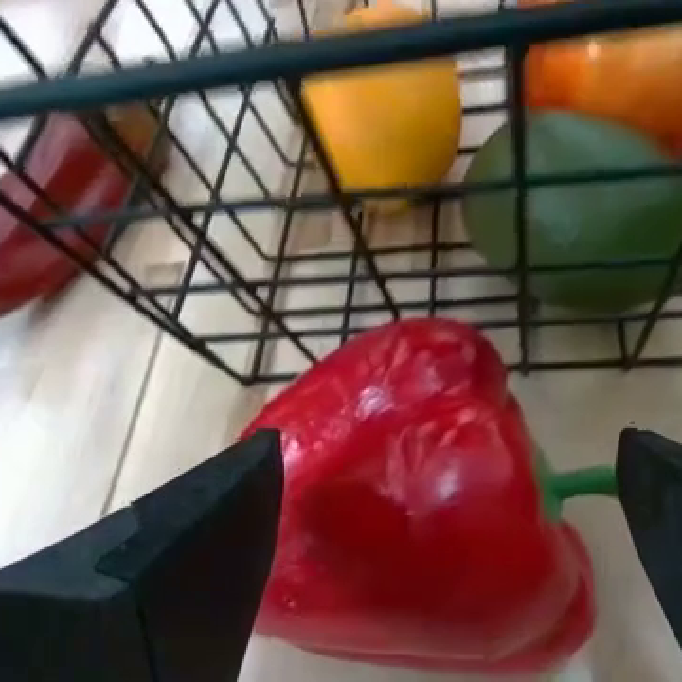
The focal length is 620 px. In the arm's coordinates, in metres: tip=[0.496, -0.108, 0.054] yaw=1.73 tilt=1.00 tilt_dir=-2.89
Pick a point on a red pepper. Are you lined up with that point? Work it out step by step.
Red pepper: at (421, 502)
Spot straight below the gripper: (454, 453)
Error right in the image: about -0.006 m
Error up in the image: about -0.011 m
Image right, in the arm's axes = (cos(yaw), sin(yaw)) = (cos(1.73), sin(1.73)) = (-0.159, 0.987)
Image up, in the arm's axes = (-sin(yaw), cos(yaw)) = (-0.987, -0.159)
Move = error right * image right + error up * image up = -0.006 * (-0.159, 0.987) + (-0.011) * (-0.987, -0.159) = (0.012, -0.004) m
New position = tip + move = (0.496, -0.108) + (0.012, -0.004) = (0.508, -0.112) m
Distance to move = sqrt(0.012^2 + (-0.004)^2) = 0.013 m
Lined up (within 0.02 m)? 0.013 < 0.02, so yes
